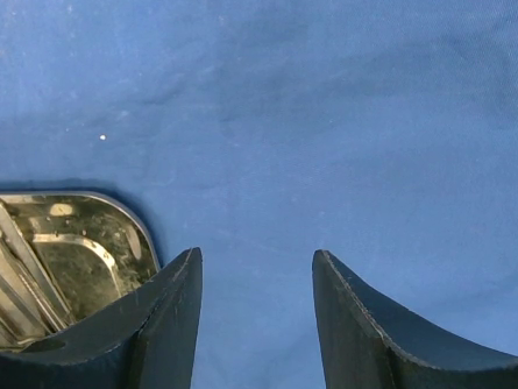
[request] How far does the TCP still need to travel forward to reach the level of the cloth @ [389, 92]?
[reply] 8.6 cm
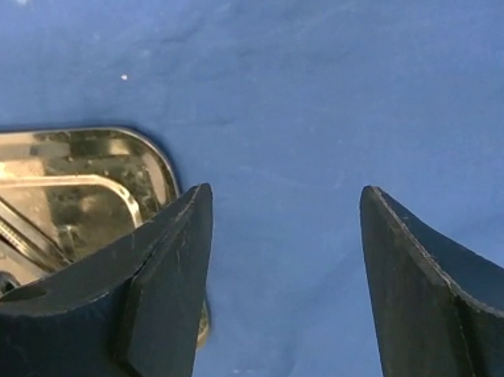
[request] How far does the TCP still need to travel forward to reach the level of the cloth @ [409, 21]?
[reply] 11.6 cm
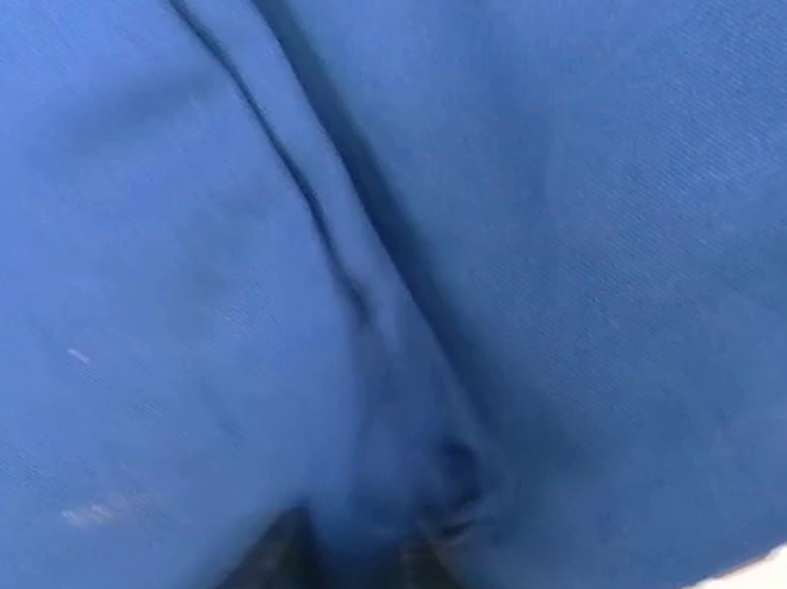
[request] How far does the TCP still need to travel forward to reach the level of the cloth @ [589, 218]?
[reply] 3.0 cm
